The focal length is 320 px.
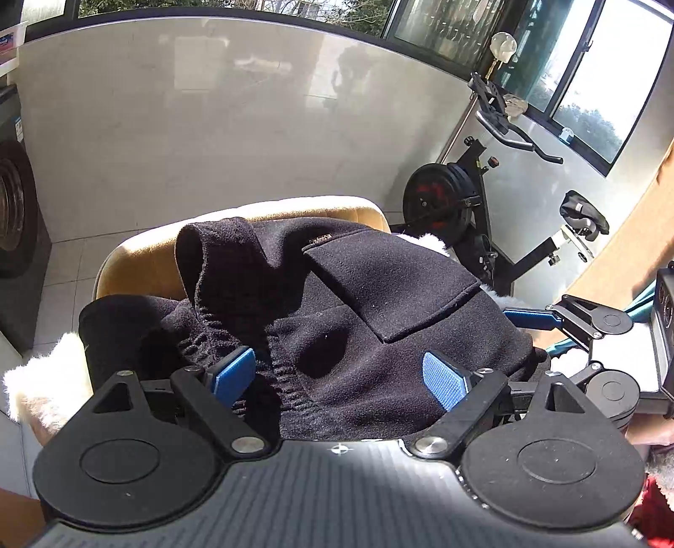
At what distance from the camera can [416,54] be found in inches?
49.17

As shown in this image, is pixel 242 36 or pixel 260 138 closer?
pixel 242 36

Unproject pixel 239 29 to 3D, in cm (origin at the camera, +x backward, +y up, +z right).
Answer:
(-87.9, 96.2, -38.2)

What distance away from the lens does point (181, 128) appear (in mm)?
1087

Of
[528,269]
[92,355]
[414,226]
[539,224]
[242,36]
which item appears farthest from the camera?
[414,226]

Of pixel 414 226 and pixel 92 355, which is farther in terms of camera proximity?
pixel 414 226

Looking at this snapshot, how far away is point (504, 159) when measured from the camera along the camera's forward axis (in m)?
1.442

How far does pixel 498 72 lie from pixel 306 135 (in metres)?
1.253

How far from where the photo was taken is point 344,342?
188mm

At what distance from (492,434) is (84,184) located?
5.050 ft

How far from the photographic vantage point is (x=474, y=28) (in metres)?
1.250

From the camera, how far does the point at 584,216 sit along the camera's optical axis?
2.771 ft

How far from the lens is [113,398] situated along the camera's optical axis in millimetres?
73

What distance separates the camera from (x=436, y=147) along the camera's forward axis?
170.0 cm

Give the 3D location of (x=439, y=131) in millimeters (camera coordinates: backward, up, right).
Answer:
(-1616, 854, 588)

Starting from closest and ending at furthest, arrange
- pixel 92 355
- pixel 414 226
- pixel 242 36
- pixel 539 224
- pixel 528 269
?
pixel 92 355, pixel 242 36, pixel 528 269, pixel 539 224, pixel 414 226

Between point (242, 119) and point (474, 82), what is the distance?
102.7 centimetres

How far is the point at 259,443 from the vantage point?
0.203ft

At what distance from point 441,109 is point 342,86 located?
61.0 centimetres

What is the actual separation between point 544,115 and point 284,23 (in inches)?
54.35

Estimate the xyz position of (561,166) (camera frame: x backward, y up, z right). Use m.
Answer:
(-1.148, 0.535, 1.063)

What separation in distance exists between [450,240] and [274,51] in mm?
1192
